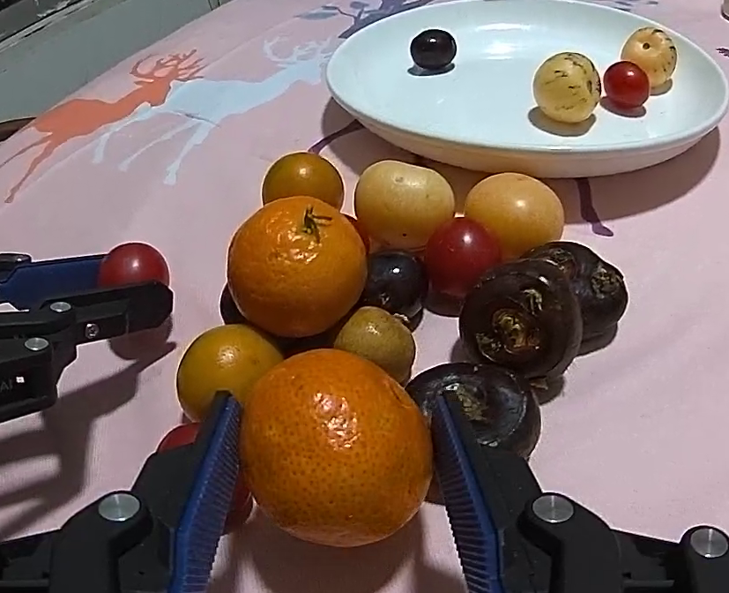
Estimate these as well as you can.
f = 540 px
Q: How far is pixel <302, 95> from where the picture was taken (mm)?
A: I'd estimate 374 mm.
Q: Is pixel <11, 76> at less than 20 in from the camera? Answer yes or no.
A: No.
